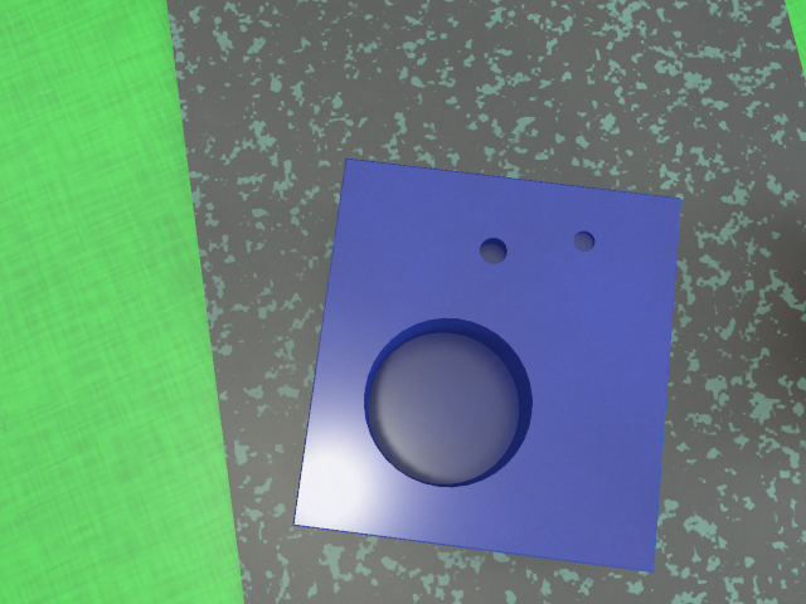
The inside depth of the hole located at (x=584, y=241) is 3 mm.
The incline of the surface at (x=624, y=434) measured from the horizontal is 0°.
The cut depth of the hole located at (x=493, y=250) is 7 mm.
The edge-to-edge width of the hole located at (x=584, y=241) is 7 mm.
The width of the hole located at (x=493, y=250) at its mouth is 9 mm.
